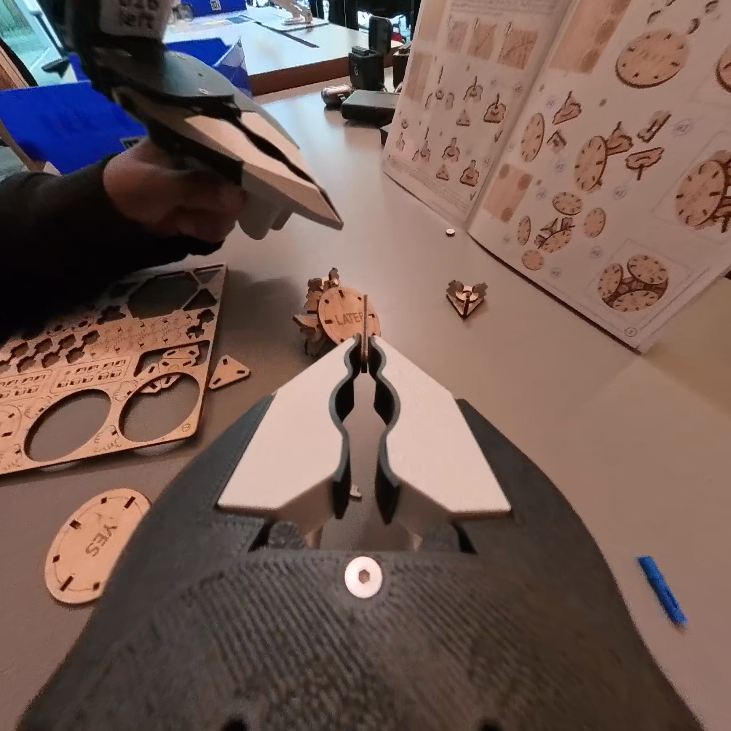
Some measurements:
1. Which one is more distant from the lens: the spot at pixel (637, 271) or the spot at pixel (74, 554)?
the spot at pixel (637, 271)
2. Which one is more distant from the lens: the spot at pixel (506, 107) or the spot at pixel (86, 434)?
the spot at pixel (506, 107)
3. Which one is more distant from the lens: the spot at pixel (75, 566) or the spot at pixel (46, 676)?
the spot at pixel (75, 566)
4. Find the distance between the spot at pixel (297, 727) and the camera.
3.7cm or so.
